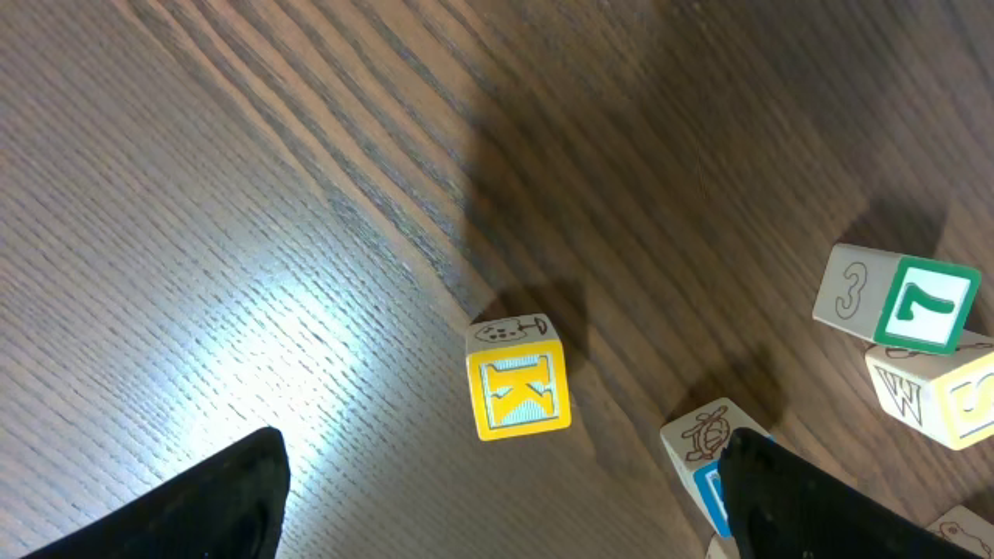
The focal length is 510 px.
If a sheet were pulled sideways across the picture so it covered the wooden cube @ (x=516, y=362) before the white cube @ (x=695, y=435), which side would it come from, left or right? -> left
With the origin at the wooden cube @ (x=516, y=362) and x increasing to the right in the image, is the white cube @ (x=695, y=435)'s x coordinate negative or positive? -> positive
